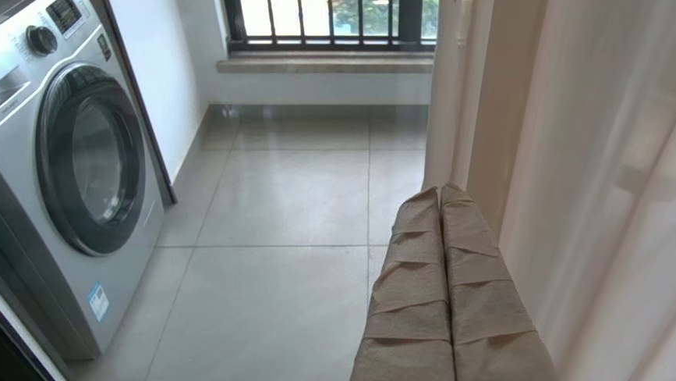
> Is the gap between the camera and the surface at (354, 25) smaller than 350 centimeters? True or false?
True.
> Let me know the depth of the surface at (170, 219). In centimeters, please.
175.5 centimeters.
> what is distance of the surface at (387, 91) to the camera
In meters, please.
2.106 meters.
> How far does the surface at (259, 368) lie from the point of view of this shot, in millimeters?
1315 millimeters.
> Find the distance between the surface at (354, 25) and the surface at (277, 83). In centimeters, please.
38.8 centimeters.
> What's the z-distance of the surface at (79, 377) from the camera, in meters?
1.322 meters.
